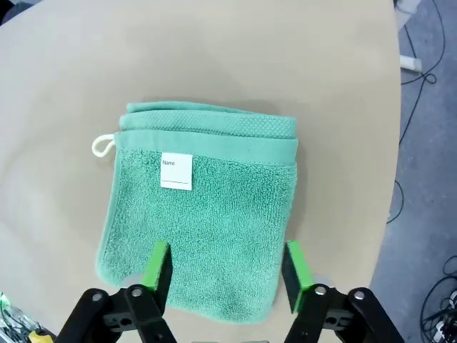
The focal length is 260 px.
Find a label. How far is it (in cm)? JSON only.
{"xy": [176, 171], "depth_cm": 21.7}
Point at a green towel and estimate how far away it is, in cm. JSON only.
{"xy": [203, 214], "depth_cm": 21.2}
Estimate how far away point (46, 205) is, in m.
0.297
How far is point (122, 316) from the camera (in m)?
0.087
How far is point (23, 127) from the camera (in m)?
0.301
